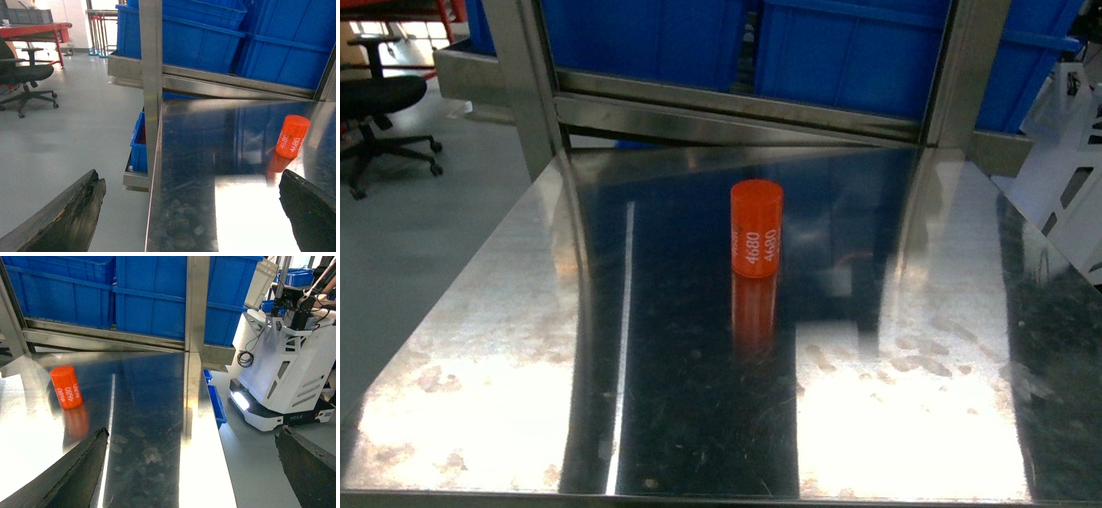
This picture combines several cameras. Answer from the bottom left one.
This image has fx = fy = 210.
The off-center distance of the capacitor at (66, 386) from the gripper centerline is 0.228 m left.
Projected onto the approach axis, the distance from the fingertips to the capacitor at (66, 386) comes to 0.295 m.
